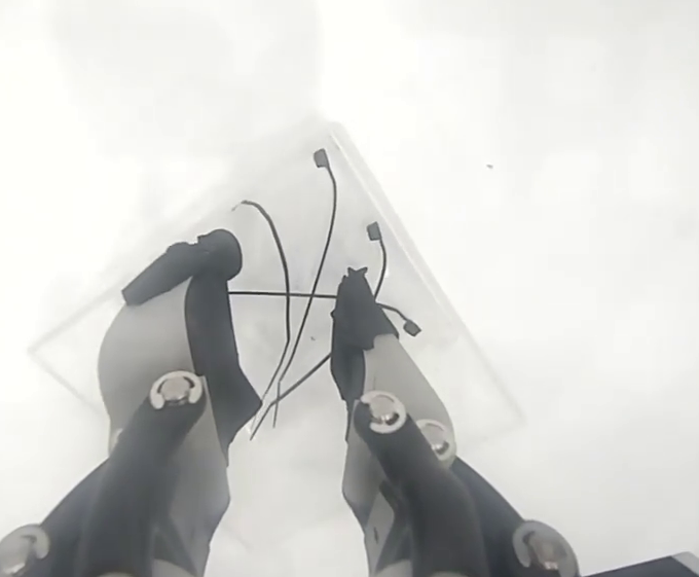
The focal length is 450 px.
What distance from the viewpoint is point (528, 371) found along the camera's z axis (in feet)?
0.594

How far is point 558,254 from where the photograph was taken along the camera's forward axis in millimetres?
160

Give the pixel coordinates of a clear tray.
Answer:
[451,347]

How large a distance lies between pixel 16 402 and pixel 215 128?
0.418 feet

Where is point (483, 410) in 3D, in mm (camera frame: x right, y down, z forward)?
(51, 49, 188)

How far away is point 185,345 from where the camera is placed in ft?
0.326

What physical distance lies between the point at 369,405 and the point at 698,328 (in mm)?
150

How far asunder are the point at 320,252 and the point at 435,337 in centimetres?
5.4

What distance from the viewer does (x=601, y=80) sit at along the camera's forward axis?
138 mm

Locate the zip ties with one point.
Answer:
(321, 158)

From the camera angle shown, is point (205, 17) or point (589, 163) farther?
point (589, 163)

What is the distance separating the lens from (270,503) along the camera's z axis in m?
0.196

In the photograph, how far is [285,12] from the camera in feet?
0.386

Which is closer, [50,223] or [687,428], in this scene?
[50,223]

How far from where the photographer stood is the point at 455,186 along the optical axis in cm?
14.5

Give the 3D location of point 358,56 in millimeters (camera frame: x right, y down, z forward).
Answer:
(1, -62, 125)

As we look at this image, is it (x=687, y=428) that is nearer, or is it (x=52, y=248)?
(x=52, y=248)

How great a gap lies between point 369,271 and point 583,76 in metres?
0.079

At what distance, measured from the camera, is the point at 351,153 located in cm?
13.6
